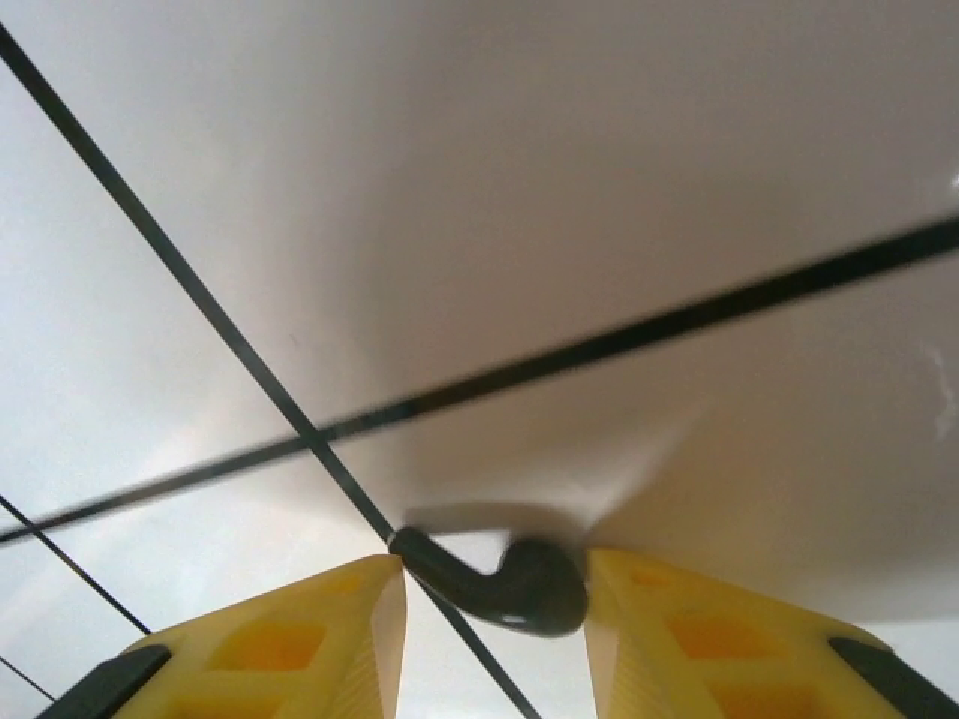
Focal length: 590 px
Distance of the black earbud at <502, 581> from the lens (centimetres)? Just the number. 9.3
